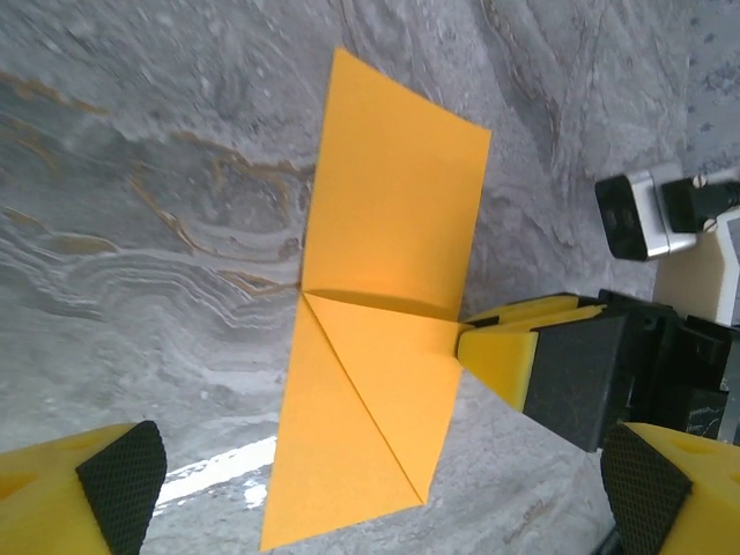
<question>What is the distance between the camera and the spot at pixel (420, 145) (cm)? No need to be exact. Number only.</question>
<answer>21</answer>
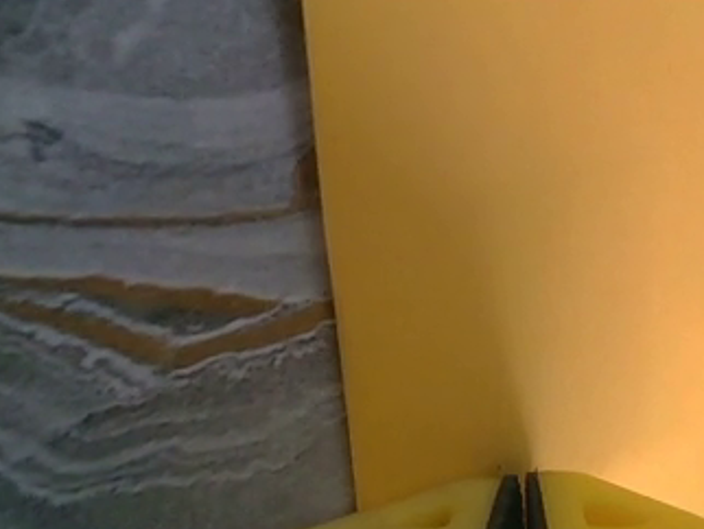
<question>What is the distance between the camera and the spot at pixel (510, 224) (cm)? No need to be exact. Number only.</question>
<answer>8</answer>
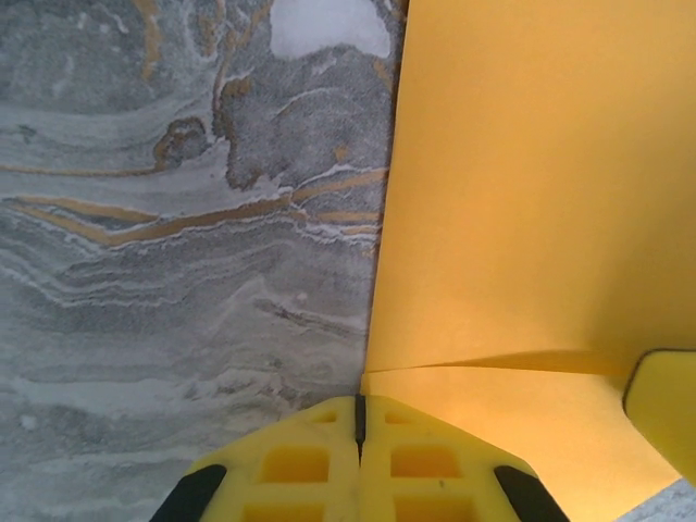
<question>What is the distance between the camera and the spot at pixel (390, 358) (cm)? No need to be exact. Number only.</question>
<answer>9</answer>
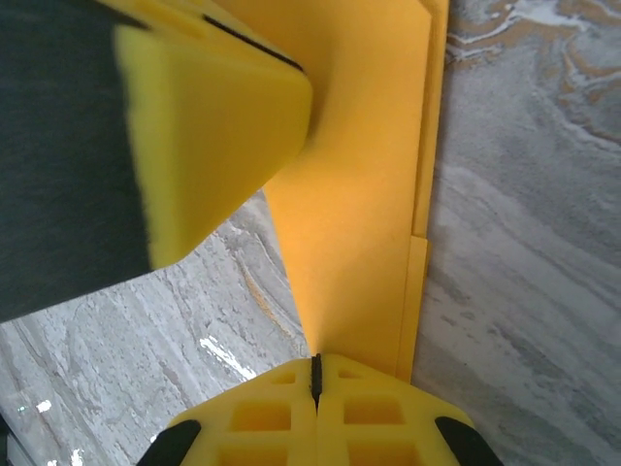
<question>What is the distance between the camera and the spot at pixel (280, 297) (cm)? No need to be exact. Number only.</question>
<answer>10</answer>
